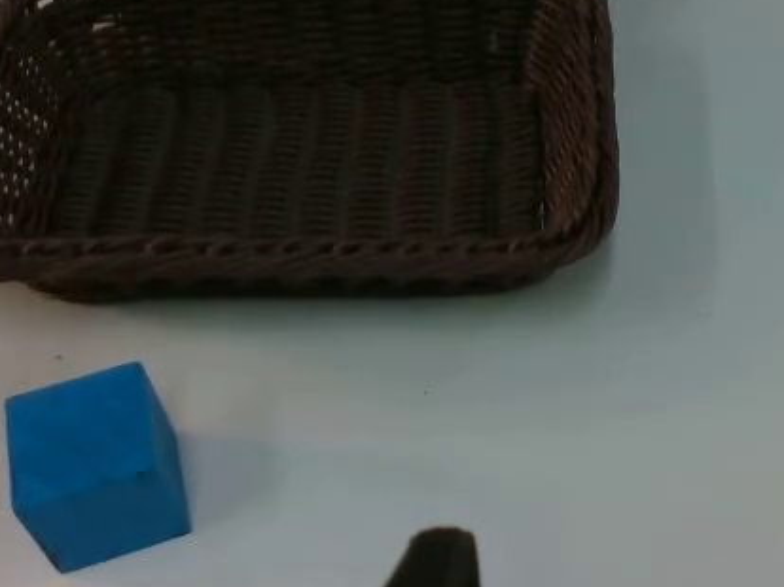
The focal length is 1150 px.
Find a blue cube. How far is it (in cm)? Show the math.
Pixel: (97, 461)
Edge pixels: (68, 382), (118, 554)
Size in pixels = sqrt((118 - 68)^2 + (554 - 382)^2) = 179 px
True size ≈ 6.7 cm
Depth = focal length * true size / size in pixels = 1150 * 6.7 / 179 = 43.0 cm
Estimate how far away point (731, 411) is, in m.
0.467
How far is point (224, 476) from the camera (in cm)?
45.9
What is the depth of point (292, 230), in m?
0.527
